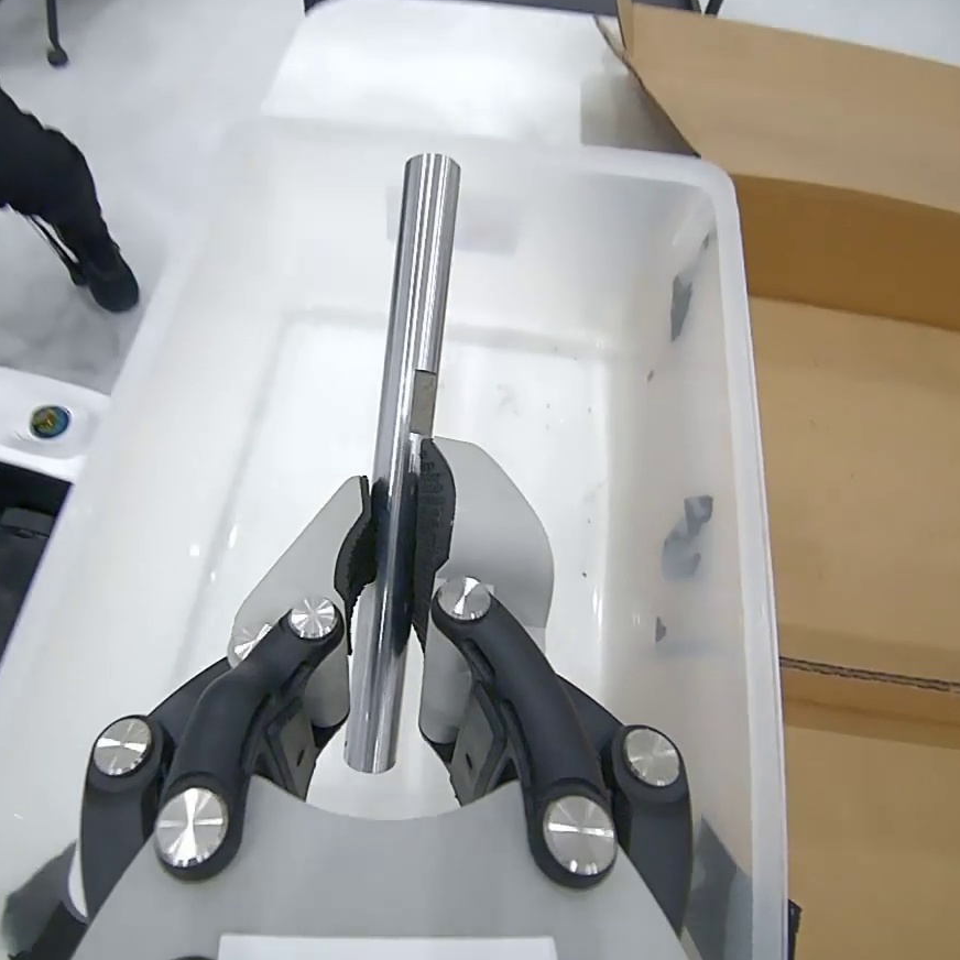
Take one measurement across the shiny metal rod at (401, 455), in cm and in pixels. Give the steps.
Real size ~ 14.2 cm
Opposite edges: (369, 773), (433, 153)
Size in pixels = sqrt((433 - 369)**2 + (773 - 153)**2) = 623 px
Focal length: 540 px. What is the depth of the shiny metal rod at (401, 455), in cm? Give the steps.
Distance = focal length * real size / size in pixels = 540 * 14.2 / 623 = 12.3 cm
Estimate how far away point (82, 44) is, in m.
1.539
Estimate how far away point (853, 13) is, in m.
1.548
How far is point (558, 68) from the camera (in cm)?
36.0
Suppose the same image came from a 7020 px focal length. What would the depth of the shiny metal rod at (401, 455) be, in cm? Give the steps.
Distance = focal length * real size / size in pixels = 7020 * 14.2 / 623 = 160.0 cm
